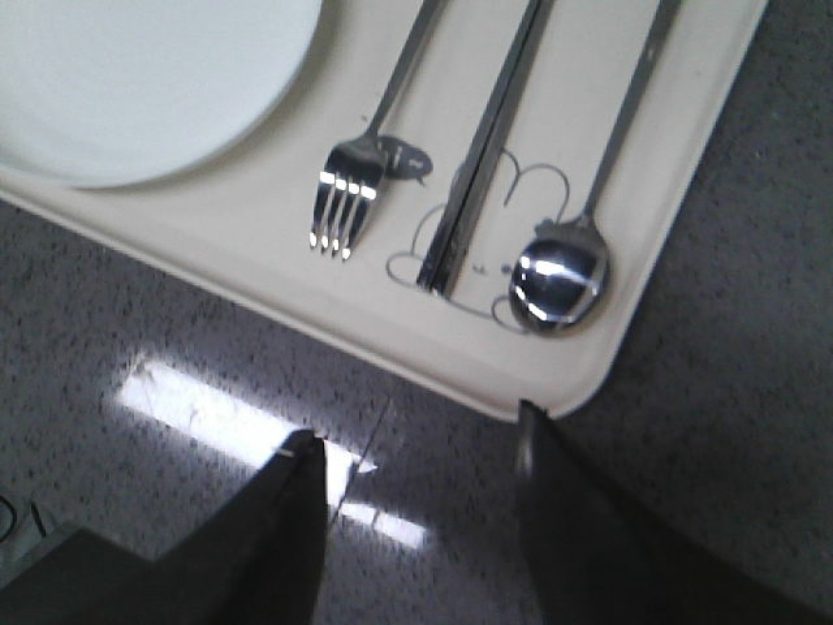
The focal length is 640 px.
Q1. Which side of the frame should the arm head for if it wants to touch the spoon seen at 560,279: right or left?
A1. right

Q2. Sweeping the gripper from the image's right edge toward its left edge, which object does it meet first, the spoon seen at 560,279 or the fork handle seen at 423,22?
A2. the spoon

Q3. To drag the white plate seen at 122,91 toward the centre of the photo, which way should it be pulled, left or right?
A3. right

